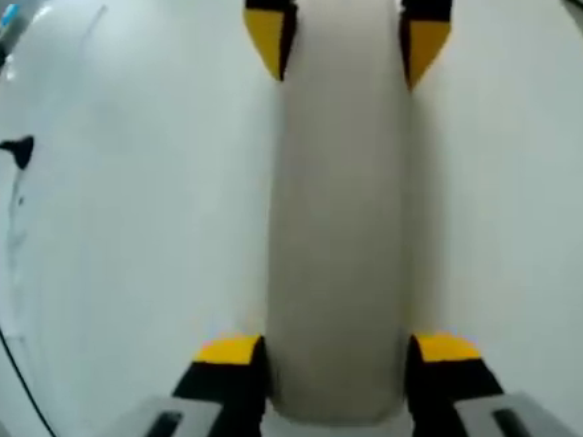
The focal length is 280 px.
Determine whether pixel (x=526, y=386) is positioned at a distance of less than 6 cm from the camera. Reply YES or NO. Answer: NO.
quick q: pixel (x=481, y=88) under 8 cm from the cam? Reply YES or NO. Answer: NO.
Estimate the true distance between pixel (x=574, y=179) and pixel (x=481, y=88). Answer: 8.9 cm.
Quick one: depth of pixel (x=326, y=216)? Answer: 10.0 cm.
